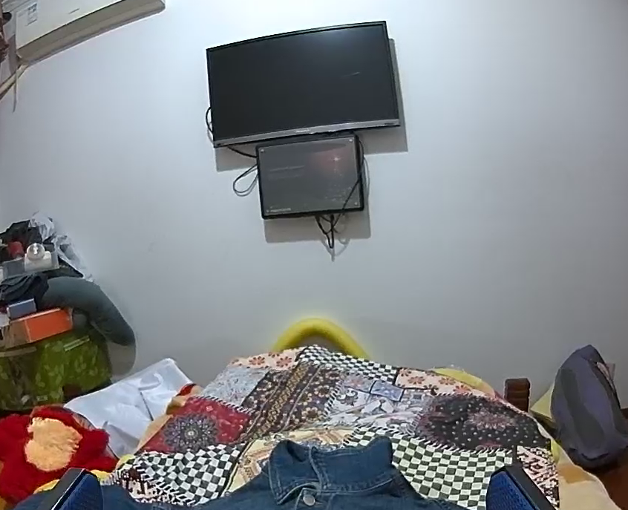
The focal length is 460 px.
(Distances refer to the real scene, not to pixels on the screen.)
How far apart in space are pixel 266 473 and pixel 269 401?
1.121 ft

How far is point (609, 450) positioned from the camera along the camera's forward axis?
4.341 feet

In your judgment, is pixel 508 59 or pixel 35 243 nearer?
pixel 508 59

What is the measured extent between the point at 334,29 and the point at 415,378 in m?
1.400

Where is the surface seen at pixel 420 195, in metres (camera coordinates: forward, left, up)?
(1.770, -0.420, 0.243)

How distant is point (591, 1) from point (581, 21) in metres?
0.146

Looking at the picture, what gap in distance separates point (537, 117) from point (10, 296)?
7.579 feet

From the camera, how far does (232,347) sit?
1.961 m

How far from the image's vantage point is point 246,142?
1.813m

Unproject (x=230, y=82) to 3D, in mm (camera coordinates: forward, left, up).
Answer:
(1793, 335, 730)

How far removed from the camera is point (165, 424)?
88.3 centimetres

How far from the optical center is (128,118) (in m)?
1.950

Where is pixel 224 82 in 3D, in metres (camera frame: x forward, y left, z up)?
(1.797, 0.361, 0.737)

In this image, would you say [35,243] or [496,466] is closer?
[496,466]

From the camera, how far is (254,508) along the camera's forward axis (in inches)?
21.90

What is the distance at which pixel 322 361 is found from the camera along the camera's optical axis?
43.22 inches

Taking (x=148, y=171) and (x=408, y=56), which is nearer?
(x=408, y=56)

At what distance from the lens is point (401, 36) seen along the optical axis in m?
1.721

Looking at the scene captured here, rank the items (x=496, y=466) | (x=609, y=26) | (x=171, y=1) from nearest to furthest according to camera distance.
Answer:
(x=496, y=466), (x=609, y=26), (x=171, y=1)

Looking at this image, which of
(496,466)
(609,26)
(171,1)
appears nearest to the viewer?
(496,466)

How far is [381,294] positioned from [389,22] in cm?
114.8

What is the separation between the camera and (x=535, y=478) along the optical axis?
1.841 feet

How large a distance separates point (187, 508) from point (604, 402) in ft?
5.168
